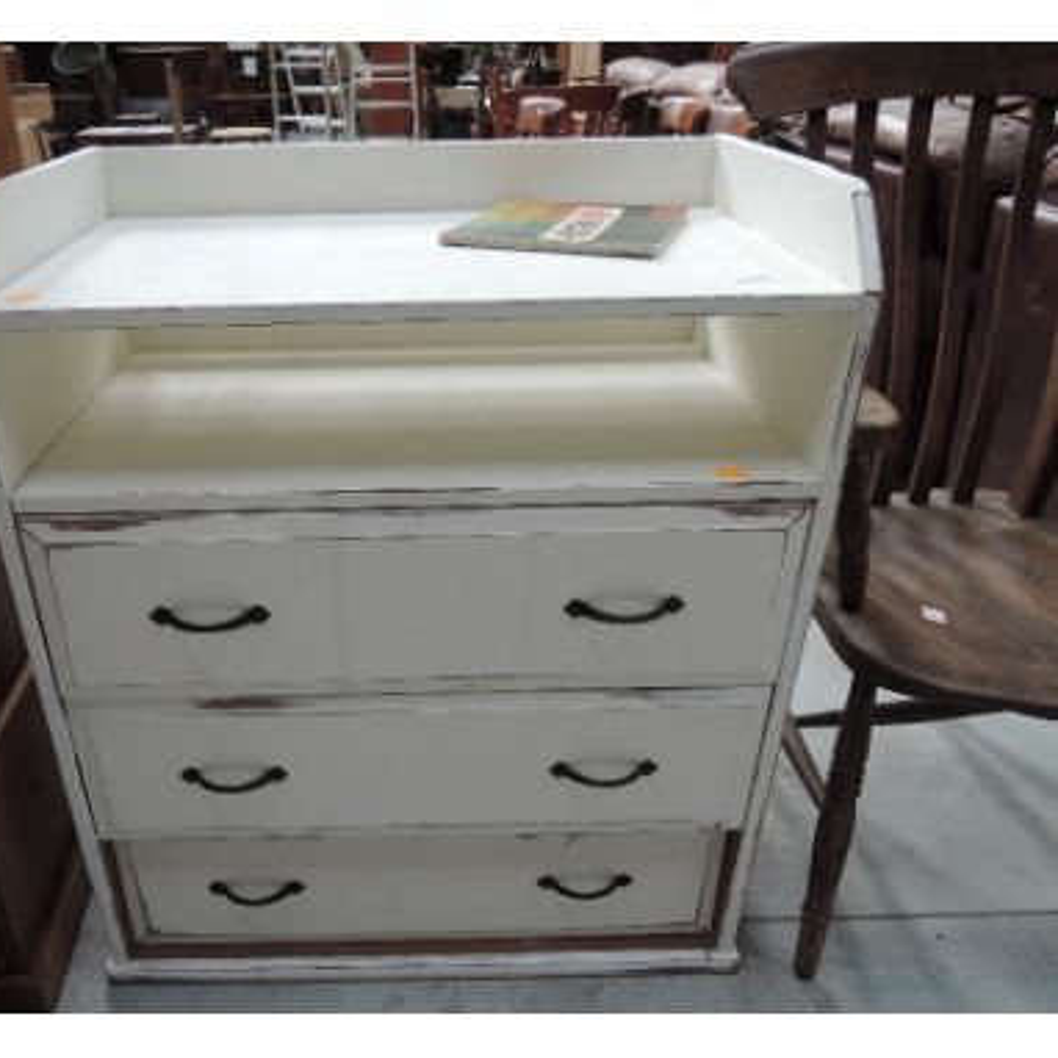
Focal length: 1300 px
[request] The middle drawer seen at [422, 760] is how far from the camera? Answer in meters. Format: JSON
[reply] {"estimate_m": 1.34}
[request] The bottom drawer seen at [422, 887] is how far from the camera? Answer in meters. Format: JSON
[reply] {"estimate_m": 1.47}
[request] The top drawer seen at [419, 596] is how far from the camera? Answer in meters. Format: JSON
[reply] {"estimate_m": 1.24}
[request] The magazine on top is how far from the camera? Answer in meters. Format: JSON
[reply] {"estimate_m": 1.32}
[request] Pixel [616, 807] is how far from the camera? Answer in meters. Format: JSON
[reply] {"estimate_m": 1.37}
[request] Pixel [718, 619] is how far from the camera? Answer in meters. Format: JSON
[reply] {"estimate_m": 1.25}
